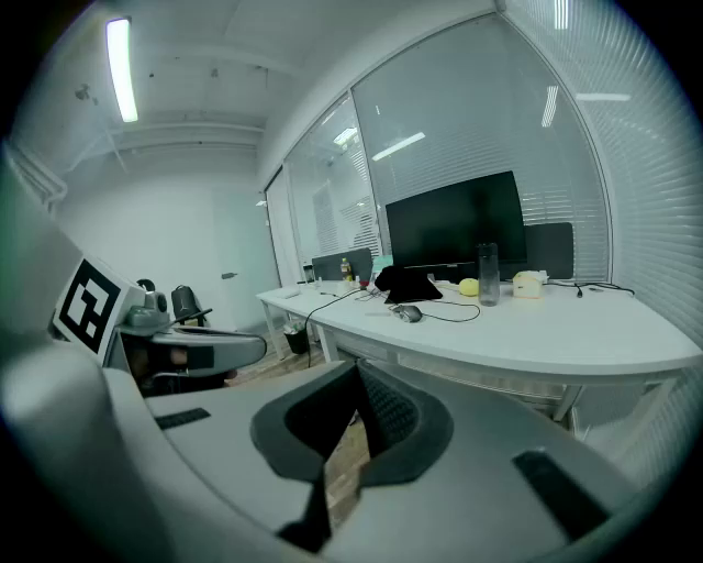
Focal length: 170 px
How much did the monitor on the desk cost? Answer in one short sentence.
I can't tell what the monitor cost from the photo.
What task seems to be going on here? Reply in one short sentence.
A gripper seems to be facing a desk with items on it, perhaps to pick something up or tidy, though the exact task isn't clear.
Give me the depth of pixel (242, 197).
It's about 225 centimeters away.
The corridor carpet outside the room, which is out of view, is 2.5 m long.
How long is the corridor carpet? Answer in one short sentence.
The corridor carpet is 2.5 m long.
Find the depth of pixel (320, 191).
145 centimeters, roughly.
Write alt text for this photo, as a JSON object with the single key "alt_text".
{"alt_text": "Fisheye view past a gripper's open jaws toward a white office desk with a monitor, a bottle and other small items"}
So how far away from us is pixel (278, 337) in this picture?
223 centimeters from the camera.
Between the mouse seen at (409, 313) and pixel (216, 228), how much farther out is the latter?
It's 154 centimeters deeper.
